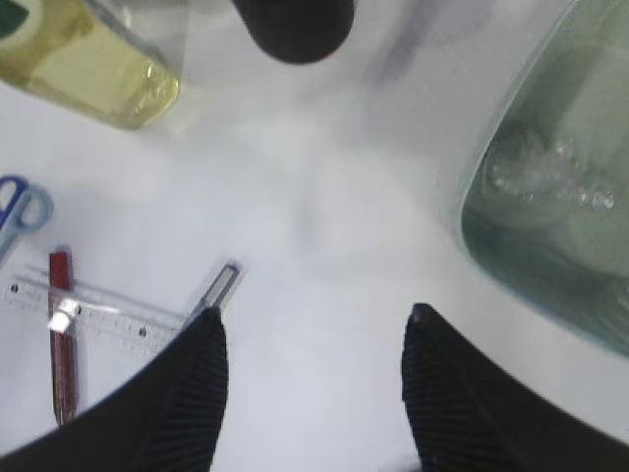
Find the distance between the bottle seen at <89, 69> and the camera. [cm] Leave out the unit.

27.0

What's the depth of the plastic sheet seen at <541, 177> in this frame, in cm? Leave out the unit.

33.0

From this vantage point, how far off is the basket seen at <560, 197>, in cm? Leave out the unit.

32.9

